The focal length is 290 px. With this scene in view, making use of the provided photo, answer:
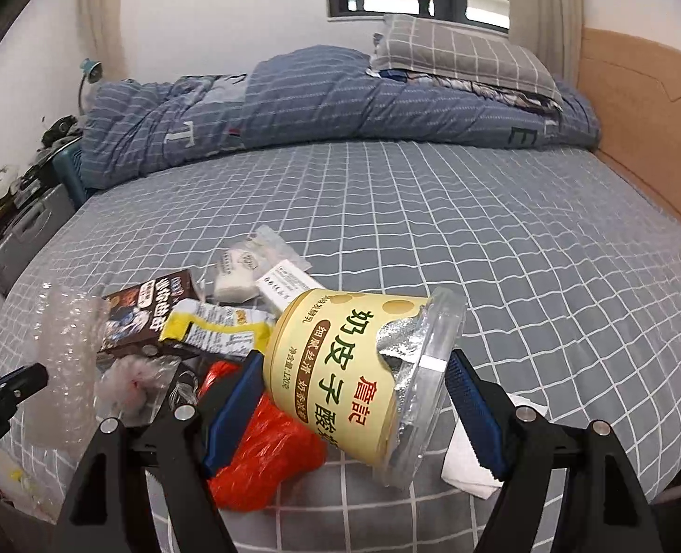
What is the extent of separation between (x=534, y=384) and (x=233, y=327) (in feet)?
0.974

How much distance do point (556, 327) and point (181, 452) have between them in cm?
35.2

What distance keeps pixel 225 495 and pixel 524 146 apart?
106.6cm

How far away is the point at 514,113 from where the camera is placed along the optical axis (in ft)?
2.221

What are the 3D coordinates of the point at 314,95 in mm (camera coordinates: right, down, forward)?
(-80, -501, 687)

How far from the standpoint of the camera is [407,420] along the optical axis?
2.98 inches

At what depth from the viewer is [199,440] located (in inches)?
2.48

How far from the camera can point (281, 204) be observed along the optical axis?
51.8cm

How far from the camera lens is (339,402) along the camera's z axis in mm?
90

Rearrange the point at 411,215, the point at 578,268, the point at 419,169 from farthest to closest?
1. the point at 419,169
2. the point at 411,215
3. the point at 578,268

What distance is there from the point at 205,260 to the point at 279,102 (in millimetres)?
549

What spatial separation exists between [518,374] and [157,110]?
118.2cm

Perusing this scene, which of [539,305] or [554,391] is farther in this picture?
[539,305]

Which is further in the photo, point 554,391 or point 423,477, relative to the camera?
point 554,391

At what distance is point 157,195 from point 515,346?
85.6 centimetres

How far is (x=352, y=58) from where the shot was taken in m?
0.721

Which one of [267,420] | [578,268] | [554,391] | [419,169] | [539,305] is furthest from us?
[419,169]

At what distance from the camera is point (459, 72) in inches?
26.87

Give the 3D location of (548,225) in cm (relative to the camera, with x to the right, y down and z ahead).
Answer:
(35.4, -9.0, 39.6)

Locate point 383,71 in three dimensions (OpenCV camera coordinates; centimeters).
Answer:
(12.1, -62.6, 71.2)

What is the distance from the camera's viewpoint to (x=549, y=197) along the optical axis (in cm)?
48.8

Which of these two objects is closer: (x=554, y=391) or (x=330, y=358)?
(x=330, y=358)

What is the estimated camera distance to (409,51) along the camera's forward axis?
2.192 feet
